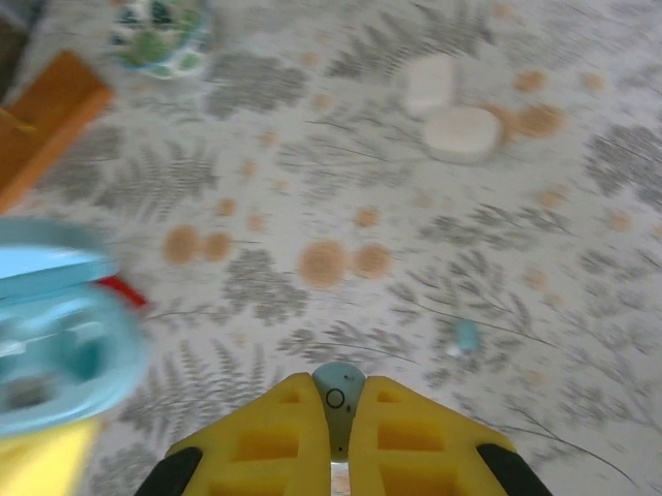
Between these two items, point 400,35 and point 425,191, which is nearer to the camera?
point 425,191

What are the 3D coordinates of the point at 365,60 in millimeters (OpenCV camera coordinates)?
(31, -181, 389)

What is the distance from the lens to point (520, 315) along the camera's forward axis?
0.279 meters

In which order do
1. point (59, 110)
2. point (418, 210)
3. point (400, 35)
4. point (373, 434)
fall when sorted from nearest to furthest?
1. point (373, 434)
2. point (418, 210)
3. point (400, 35)
4. point (59, 110)

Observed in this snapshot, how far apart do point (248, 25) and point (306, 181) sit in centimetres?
22.5

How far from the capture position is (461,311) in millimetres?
292

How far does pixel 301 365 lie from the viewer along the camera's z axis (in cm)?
31.5

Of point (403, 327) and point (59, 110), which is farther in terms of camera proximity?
point (59, 110)

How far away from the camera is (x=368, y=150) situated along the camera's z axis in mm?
357

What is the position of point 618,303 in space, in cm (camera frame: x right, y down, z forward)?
(18.7, 3.7, 26.3)

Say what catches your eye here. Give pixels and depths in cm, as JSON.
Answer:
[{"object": "tiny pale bluish earbud", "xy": [337, 397], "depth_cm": 8.5}]

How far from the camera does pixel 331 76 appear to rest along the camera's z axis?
0.396m

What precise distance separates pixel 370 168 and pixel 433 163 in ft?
0.175

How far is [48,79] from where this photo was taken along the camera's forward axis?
0.513 m

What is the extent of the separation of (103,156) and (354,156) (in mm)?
302

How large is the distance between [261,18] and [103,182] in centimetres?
25.6

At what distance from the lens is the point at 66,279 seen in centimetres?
12.5

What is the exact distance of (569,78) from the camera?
32.2 cm
